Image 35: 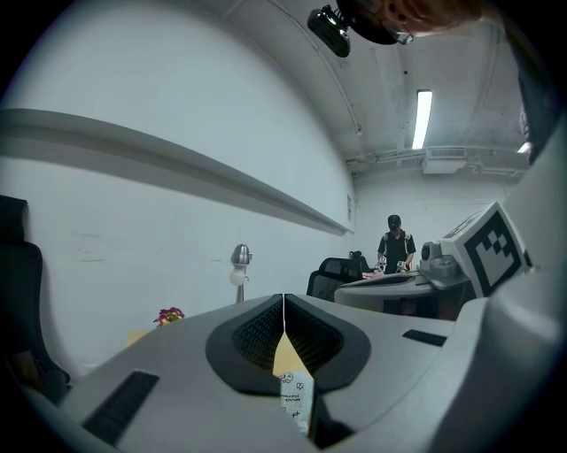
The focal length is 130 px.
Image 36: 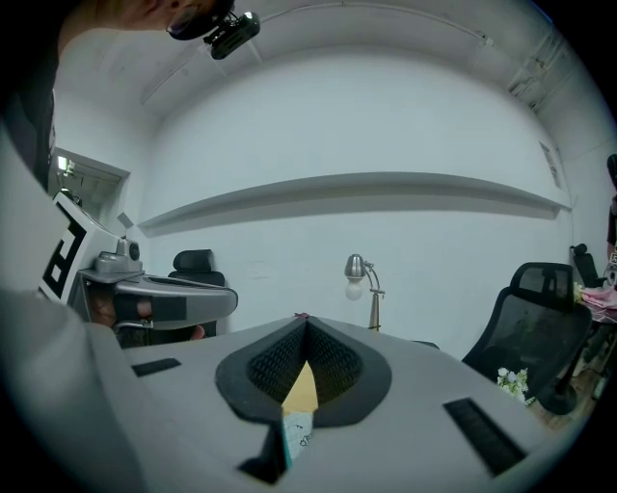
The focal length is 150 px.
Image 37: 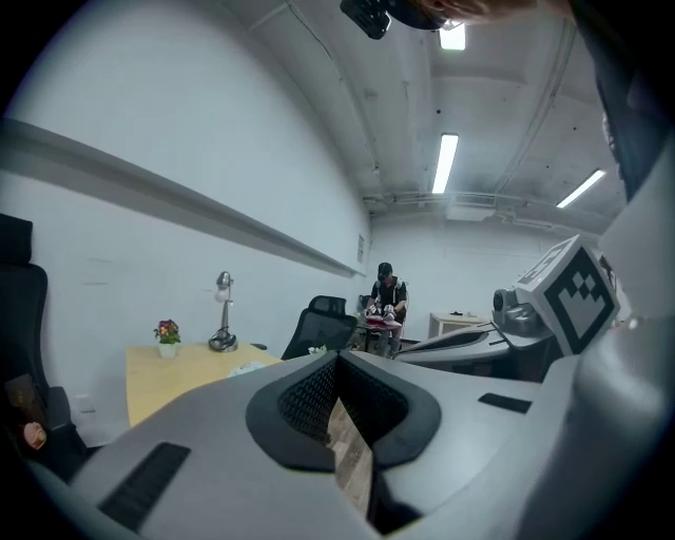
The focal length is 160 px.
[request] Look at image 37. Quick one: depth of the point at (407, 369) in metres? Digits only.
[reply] 0.071
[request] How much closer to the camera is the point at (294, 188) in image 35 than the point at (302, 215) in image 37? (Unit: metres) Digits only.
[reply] 0.376
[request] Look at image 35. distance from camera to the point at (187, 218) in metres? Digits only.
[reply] 0.606
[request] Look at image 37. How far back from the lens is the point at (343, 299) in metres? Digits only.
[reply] 1.276
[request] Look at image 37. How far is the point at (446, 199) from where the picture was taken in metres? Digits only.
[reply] 2.939
